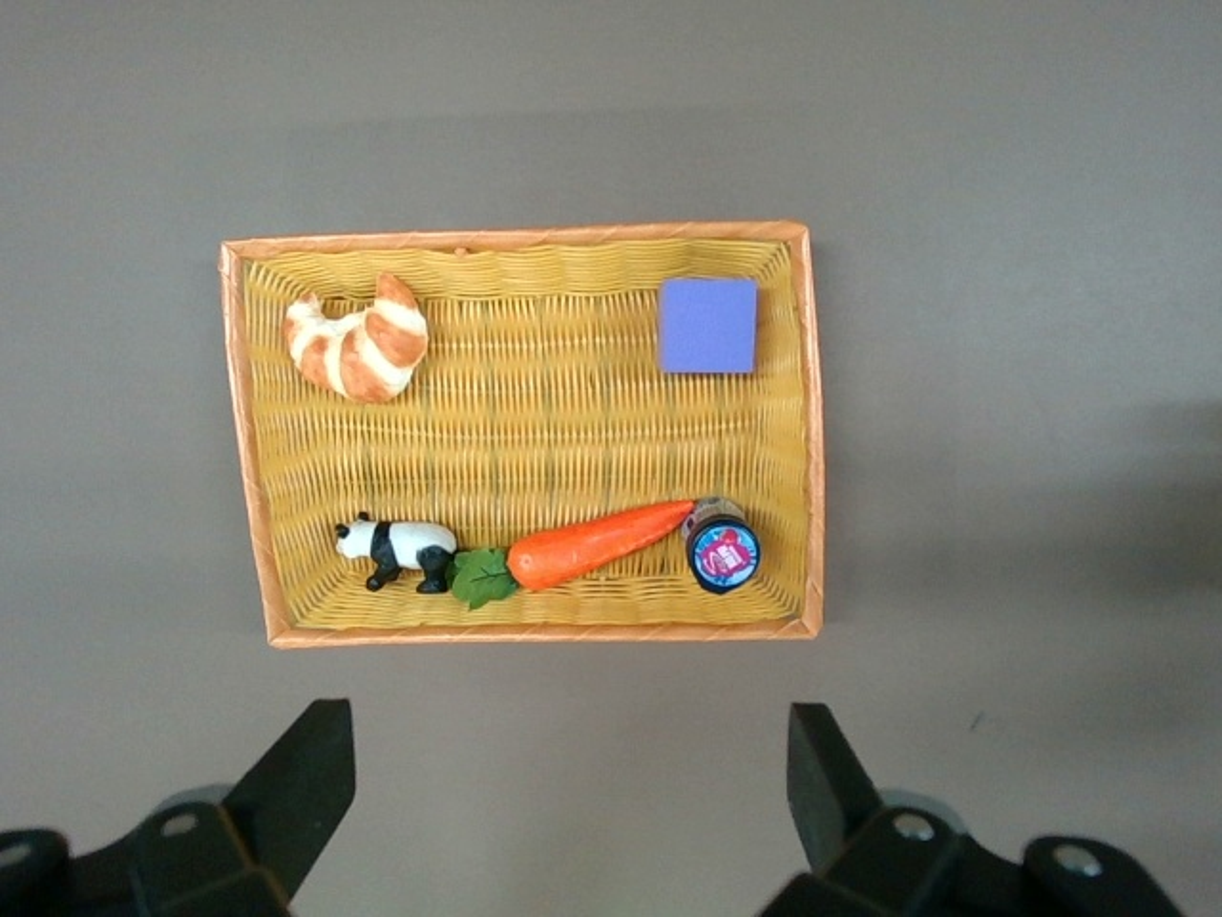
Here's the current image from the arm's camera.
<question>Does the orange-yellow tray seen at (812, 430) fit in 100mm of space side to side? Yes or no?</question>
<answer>No</answer>
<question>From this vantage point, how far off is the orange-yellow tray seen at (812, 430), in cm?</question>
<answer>Around 49.3cm</answer>
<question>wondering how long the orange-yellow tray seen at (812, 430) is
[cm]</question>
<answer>Around 39.7cm</answer>
